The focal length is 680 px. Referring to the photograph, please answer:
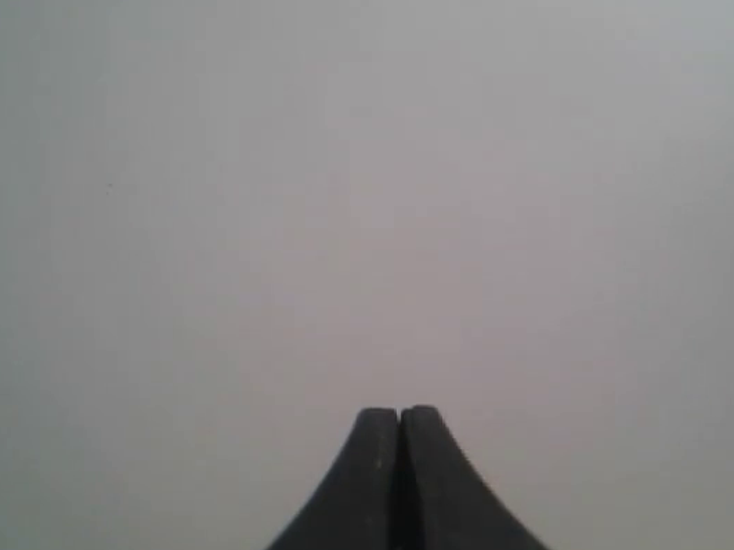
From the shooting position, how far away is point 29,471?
1.658ft

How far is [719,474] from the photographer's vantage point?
555mm

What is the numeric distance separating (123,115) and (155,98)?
0.075 feet

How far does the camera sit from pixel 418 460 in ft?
0.315

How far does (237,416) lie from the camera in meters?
0.507

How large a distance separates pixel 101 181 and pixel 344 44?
0.181 metres

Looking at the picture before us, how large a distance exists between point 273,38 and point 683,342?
14.80 inches

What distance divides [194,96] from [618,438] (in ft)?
1.335

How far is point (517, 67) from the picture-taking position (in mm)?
456

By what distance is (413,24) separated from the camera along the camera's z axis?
1.450ft

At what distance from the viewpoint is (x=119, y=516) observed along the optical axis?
522mm

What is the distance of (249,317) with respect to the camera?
0.486 m

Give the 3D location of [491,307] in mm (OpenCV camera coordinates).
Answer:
(92, 24, 503)

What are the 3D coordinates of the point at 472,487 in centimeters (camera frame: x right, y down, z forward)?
(1.4, 2.8, 8.9)

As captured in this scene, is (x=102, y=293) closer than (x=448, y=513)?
No

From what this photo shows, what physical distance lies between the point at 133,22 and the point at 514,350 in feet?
1.126

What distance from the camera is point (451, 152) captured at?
0.466m

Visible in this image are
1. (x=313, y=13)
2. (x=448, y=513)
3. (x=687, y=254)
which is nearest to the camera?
(x=448, y=513)

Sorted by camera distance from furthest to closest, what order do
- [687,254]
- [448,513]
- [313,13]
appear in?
[687,254]
[313,13]
[448,513]

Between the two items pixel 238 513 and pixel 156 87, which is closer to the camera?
pixel 156 87

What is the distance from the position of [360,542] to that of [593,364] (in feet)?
1.575

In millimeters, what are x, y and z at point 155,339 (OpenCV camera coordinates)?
(-148, 45, 485)

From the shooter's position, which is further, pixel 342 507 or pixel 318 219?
pixel 318 219
